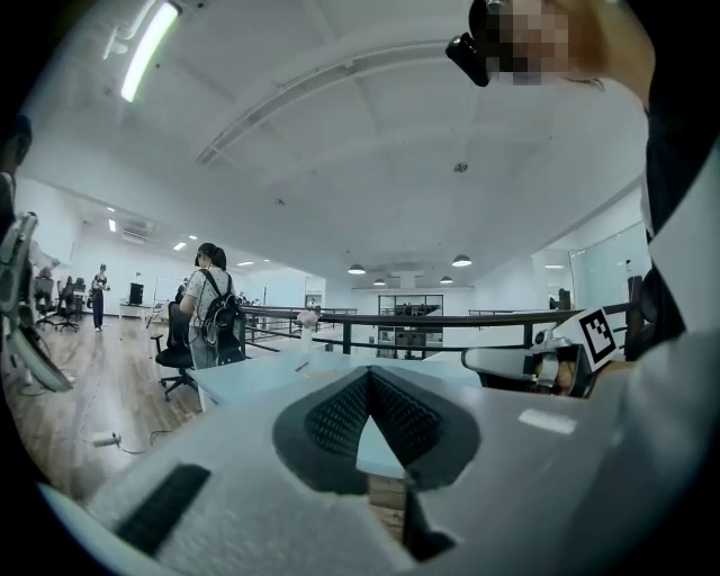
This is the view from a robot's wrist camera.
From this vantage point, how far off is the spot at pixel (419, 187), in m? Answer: 3.132 meters
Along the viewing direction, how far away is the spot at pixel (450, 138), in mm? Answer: 1972 millimeters
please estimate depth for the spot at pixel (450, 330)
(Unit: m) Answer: 7.332 meters
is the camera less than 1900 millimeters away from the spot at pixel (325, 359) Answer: Yep
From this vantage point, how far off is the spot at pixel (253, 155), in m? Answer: 2.201 meters
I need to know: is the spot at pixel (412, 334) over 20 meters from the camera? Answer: Nope
